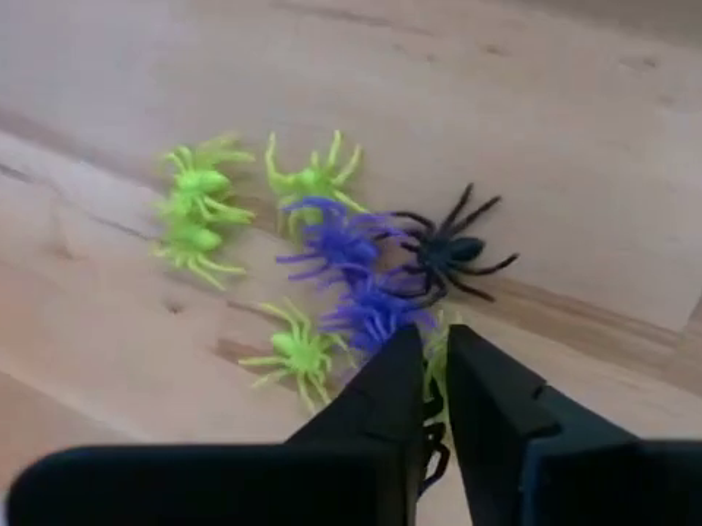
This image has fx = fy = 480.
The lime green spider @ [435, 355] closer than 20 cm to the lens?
yes
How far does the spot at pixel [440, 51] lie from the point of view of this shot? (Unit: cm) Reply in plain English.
Its depth is about 11.0 cm.
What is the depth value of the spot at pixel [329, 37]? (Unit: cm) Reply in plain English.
About 11.9 cm.
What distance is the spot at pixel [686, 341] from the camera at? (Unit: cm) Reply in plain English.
Estimated at 10.3 cm.
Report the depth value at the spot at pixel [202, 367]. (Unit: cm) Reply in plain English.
It's 15.4 cm away.
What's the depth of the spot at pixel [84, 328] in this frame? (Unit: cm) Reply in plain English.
Maybe 16.9 cm.
